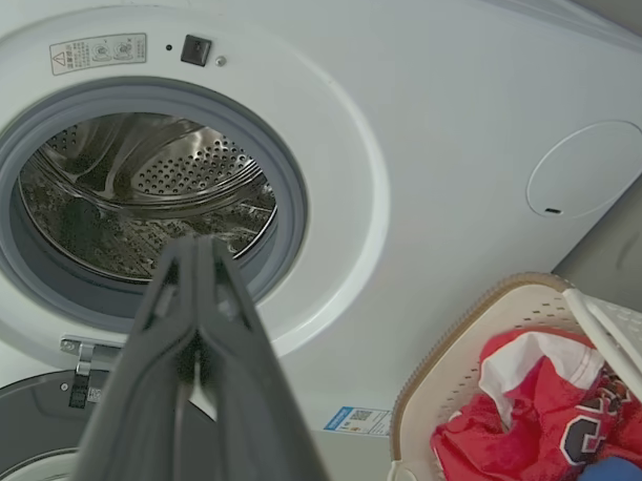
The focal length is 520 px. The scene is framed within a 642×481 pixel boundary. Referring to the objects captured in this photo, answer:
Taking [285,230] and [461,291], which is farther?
[461,291]

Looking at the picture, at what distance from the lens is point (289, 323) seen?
65.6 cm

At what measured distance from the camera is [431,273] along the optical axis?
61.8cm

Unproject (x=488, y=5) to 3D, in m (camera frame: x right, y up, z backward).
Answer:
(0.123, 0.179, -0.430)

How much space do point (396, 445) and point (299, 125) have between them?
0.396m

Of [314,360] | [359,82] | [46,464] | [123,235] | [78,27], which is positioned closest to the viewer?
[78,27]

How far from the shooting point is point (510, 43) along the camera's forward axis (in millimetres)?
456

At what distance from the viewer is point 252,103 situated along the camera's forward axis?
456 millimetres

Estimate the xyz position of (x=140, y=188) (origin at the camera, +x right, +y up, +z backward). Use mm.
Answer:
(-329, 96, -907)

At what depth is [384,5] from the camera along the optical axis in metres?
0.408

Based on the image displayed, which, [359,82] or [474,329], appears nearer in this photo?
[359,82]

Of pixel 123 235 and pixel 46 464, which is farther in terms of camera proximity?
pixel 123 235

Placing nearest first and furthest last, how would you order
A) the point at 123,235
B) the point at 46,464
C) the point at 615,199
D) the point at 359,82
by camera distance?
the point at 359,82 → the point at 46,464 → the point at 615,199 → the point at 123,235

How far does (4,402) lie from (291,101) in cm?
46.3

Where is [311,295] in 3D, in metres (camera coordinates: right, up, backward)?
(-0.014, -0.064, -0.629)

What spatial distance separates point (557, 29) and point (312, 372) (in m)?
0.464

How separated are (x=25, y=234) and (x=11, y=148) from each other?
13.6 centimetres

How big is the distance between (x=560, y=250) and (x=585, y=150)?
5.11 inches

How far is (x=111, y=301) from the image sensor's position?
24.29 inches

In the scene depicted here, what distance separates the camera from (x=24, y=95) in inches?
15.54

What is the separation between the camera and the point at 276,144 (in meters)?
0.491

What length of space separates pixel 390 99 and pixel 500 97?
3.77 inches

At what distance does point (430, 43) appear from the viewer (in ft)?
1.436
